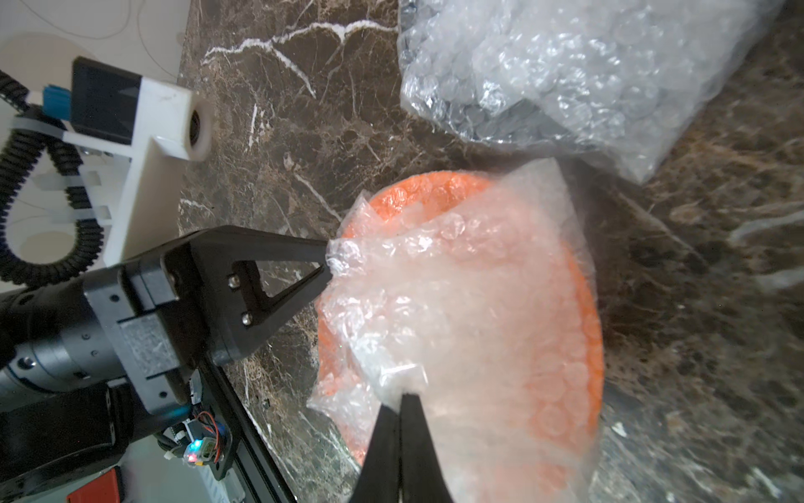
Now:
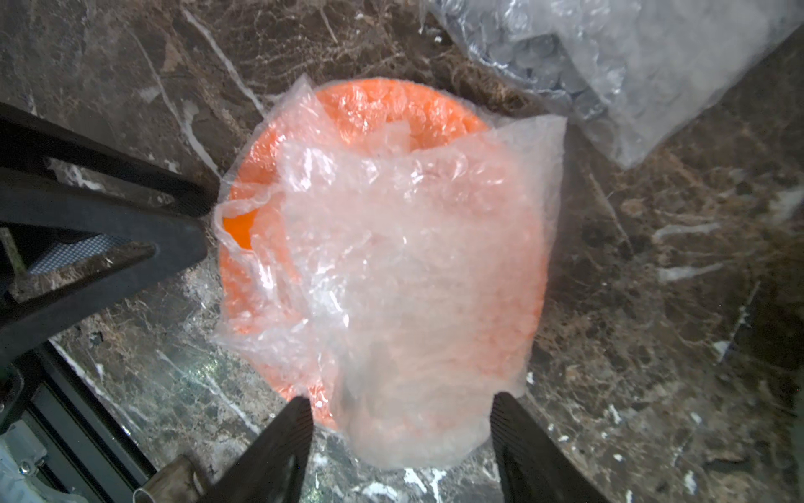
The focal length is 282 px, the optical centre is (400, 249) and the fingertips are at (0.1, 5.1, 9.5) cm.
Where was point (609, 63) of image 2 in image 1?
[575, 105]
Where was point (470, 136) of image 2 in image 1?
[471, 198]
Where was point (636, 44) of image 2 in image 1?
[594, 82]
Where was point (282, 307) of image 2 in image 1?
[349, 370]
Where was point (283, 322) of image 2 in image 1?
[348, 385]
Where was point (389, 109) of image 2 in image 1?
[421, 196]
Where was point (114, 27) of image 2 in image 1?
[265, 197]
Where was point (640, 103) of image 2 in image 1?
[619, 125]
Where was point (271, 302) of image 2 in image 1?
[344, 366]
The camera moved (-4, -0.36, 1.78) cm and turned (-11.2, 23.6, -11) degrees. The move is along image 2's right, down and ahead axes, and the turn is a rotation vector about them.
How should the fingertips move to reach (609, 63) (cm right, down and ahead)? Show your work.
Match in image 1: (575, 105)
Lens distortion: small
With the camera's turn undone = (575, 105) rotated by (11.2, -23.6, 11) degrees = (477, 85)
Disparity in x = 477 - 609 = -132 px
Pixels from centre = 477 - 400 = 77 px
Depth = (focal length · move right - pixels from centre · move ahead) / disparity = (282 · (-4) - 77 · 1.78) / (-132) = (-1128 - 137.06) / (-132) = -1265.06 / (-132) = 9.6 cm
Right of the camera ≈ 7.1 cm
Down from the camera ≈ -5.9 cm
Offset = (right, down, depth) - fingertips = (7.1, -5.9, 9.6) - (0.1, 5.1, 9.5) = (7.0, -11.0, 0.1) cm
Would the fingertips close on that exact spot? no
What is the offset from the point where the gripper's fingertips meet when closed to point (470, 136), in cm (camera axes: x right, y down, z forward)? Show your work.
Match in image 1: (471, 198)
Lens distortion: small
With the camera's turn undone = (471, 198) rotated by (11.2, -23.6, 11) degrees = (368, 144)
Disparity in x = 368 - 470 = -102 px
Pixels from centre = 368 - 400 = -32 px
Depth = (focal length · move right - pixels from centre · move ahead) / disparity = (282 · (-4) - (-32) · 1.78) / (-102) = (-1128 - (-56.96)) / (-102) = -1071.04 / (-102) = 10.5 cm
Right of the camera ≈ 2.6 cm
Down from the camera ≈ -3.9 cm
Offset = (right, down, depth) - fingertips = (2.6, -3.9, 10.5) - (0.1, 5.1, 9.5) = (2.5, -9.0, 1.0) cm
Would the fingertips close on that exact spot? no
